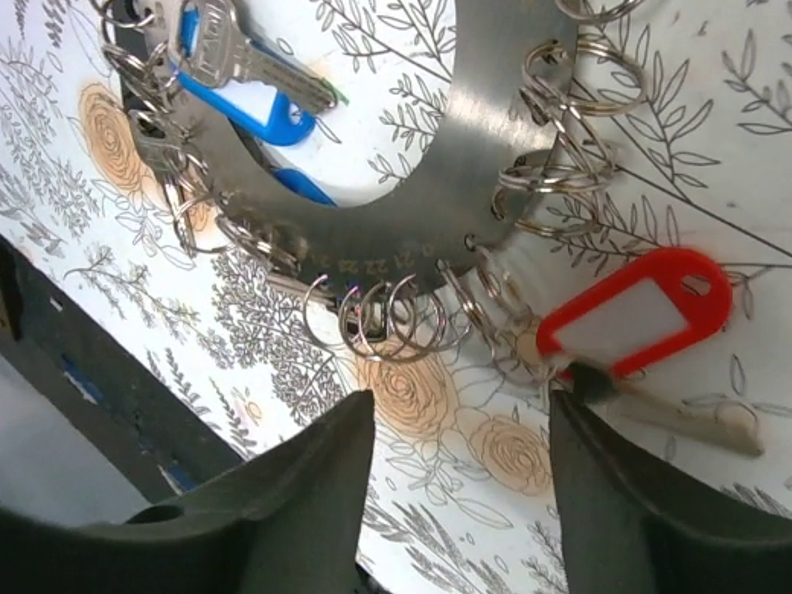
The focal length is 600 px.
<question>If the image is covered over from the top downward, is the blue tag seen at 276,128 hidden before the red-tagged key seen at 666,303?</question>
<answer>yes</answer>
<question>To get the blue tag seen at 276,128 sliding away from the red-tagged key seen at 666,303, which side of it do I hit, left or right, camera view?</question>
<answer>right</answer>
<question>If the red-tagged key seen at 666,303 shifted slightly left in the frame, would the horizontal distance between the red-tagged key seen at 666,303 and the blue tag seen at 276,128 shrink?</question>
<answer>yes</answer>
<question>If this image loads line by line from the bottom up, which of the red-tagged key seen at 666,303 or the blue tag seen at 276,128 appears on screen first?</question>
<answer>the red-tagged key</answer>
